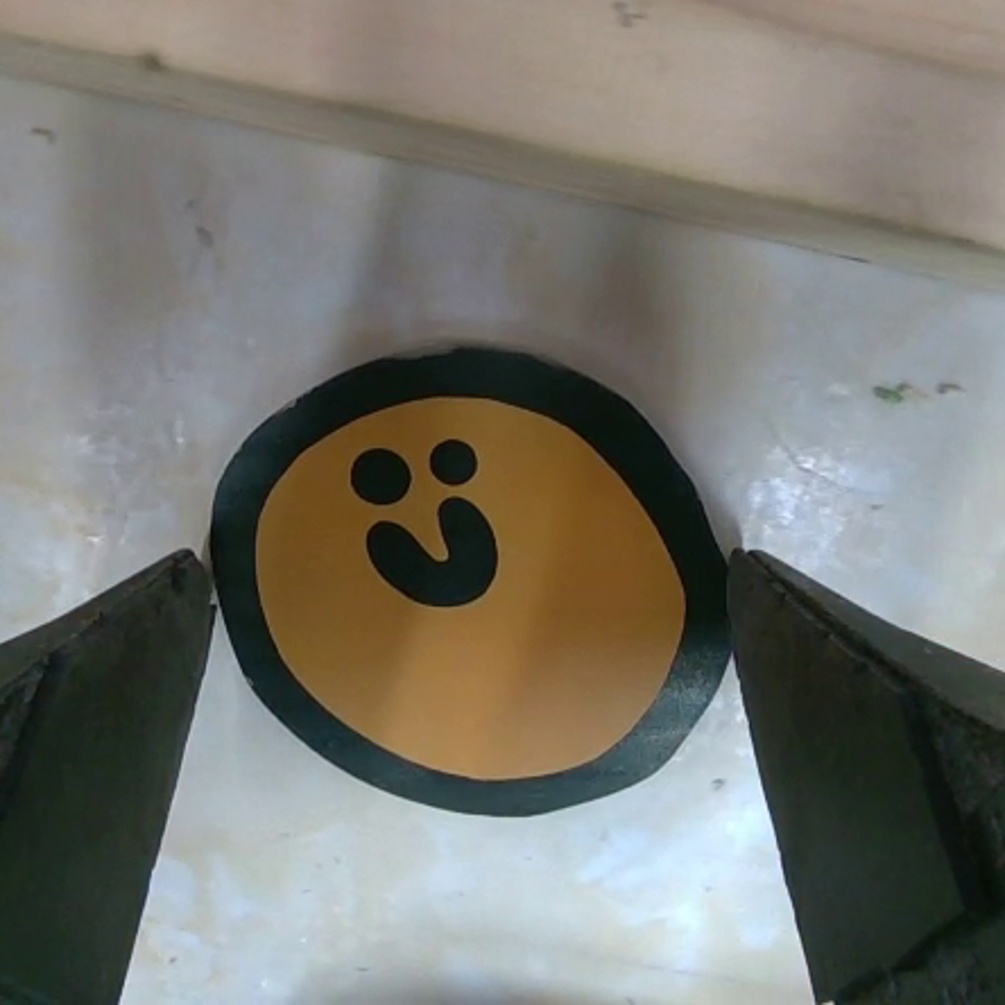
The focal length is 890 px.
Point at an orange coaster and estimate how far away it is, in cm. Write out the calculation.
Position in the image: (474, 573)
Opposite edges: (240, 661), (699, 508)
Size in the image = √((699 - 240)² + (661 - 508)²) = 484 px
Physical size ≈ 8.3 cm
Distance = focal length × physical size / size in the image = 890 × 8.3 / 484 = 15.3 cm
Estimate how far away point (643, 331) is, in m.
0.141
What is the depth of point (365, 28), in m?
0.083
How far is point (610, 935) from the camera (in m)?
0.169
